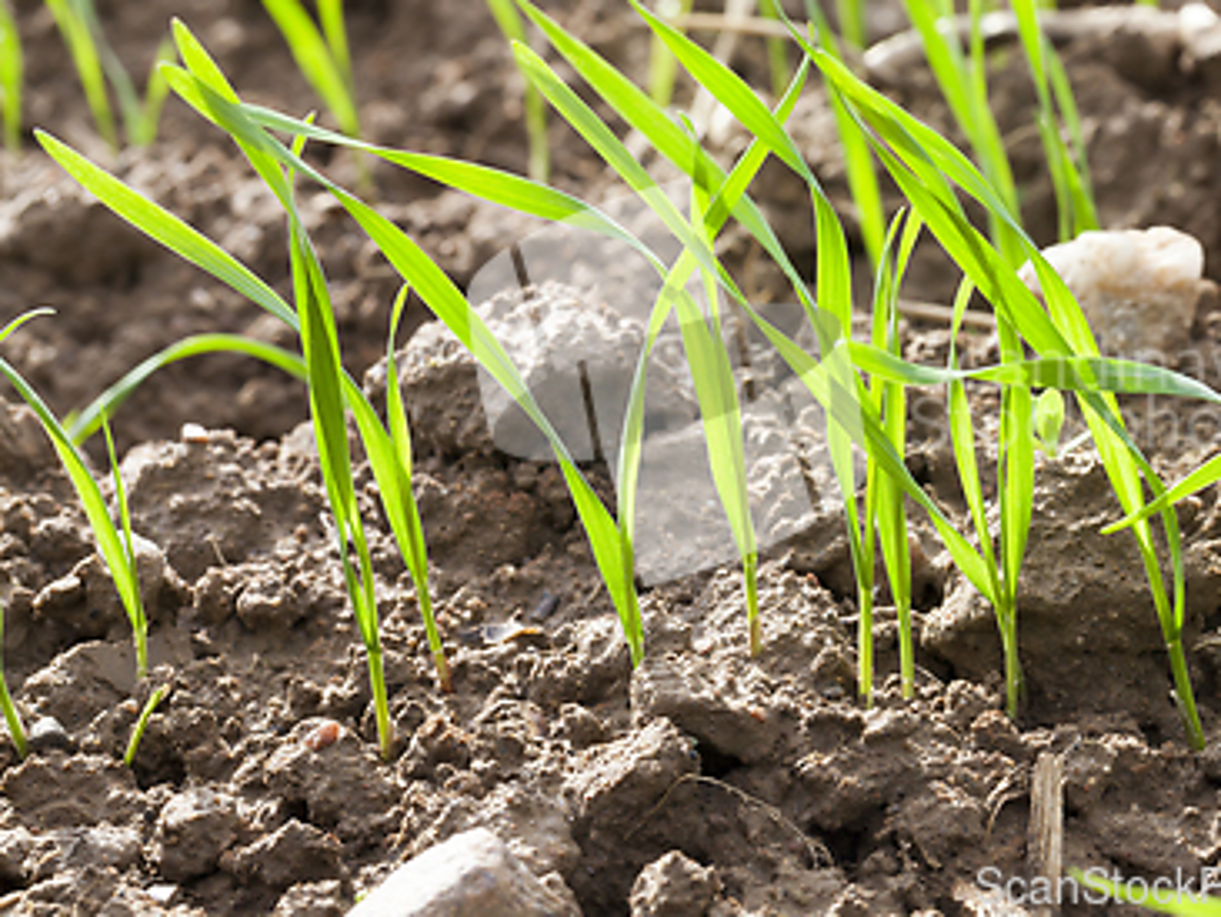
Question: So how far away from us is the plant stem at pixel (1182, 688) in this picture in inches? Roughly is fine.
Answer: approximately 13 inches

Question: Using depth, how far is the young seedling at pixel (879, 478) from the plant stem at pixel (1182, 688) in inches? Roughly is fine.
Answer: approximately 2 inches

Question: what is distance between the point at (188, 395) and the white stone at pixel (1132, 288)
Answer in inches. Roughly is fine.
Answer: approximately 8 inches

Question: Which object has the greater depth, the white stone at pixel (1132, 288) or the young seedling at pixel (879, 478)?
Answer: the white stone

Question: Is the point at (602, 395) less than 20 inches away from where the picture was taken?
Answer: yes

Question: The point at (188, 395) or the point at (562, 651), which one's closer?
Answer: the point at (562, 651)

Question: 30 inches: is the point at (45, 725) farther than that from the camera?
Answer: no

